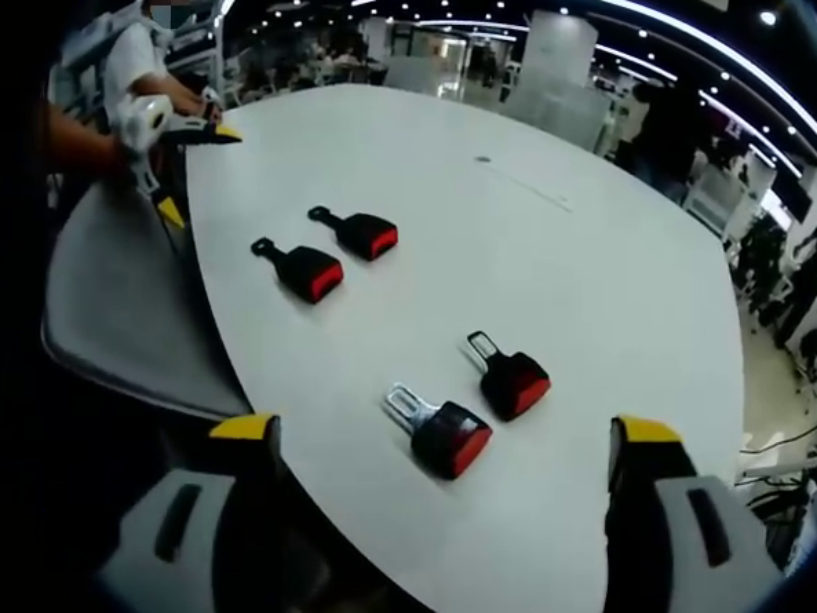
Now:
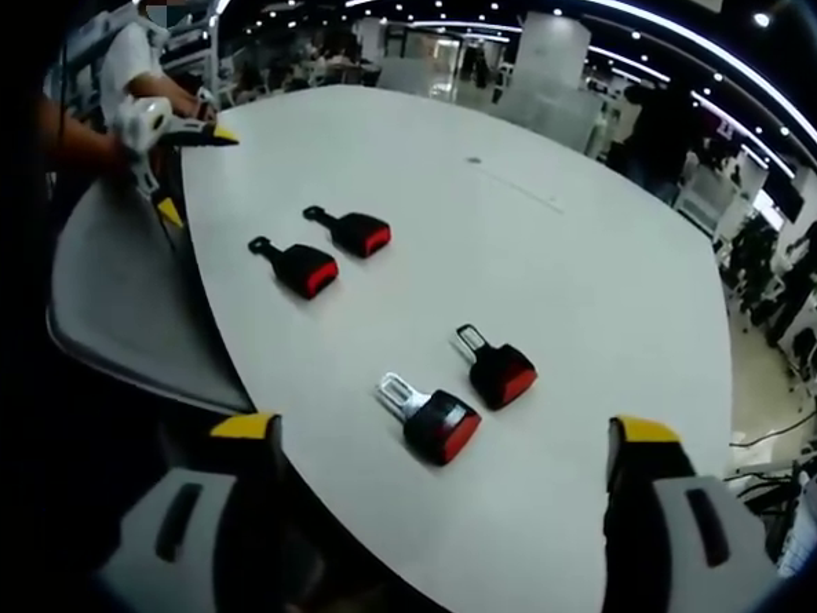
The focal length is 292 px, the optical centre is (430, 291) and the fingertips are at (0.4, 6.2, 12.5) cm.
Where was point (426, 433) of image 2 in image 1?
[435, 445]
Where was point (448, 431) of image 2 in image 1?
[458, 444]
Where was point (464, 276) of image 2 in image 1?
[474, 279]
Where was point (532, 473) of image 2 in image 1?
[543, 486]
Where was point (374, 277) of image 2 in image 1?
[380, 281]
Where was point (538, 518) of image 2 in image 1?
[547, 531]
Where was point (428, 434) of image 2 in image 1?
[437, 447]
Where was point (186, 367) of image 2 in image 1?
[185, 373]
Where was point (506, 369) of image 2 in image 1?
[519, 379]
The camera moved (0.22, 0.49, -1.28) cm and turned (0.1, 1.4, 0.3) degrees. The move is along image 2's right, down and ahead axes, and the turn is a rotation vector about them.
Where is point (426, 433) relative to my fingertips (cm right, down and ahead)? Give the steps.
In image 1: (435, 445)
Lens distortion: too large to triangulate
Estimated depth ~ 19.8 cm
Right of the camera ~ -0.3 cm
Down from the camera ~ 10.5 cm
From the fingertips = (right, down, depth) - fingertips = (-0.3, 10.5, 19.8) - (0.4, 6.2, 12.5) = (-0.7, 4.3, 7.3) cm
Between the fingers? no
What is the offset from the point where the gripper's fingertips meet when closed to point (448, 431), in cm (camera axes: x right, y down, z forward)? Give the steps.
In image 1: (458, 444)
Lens distortion: too large to triangulate
Estimated depth ~ 19.9 cm
Right of the camera ~ 1.3 cm
Down from the camera ~ 10.5 cm
From the fingertips = (right, down, depth) - fingertips = (1.3, 10.5, 19.9) - (0.4, 6.2, 12.5) = (0.9, 4.3, 7.4) cm
Between the fingers? no
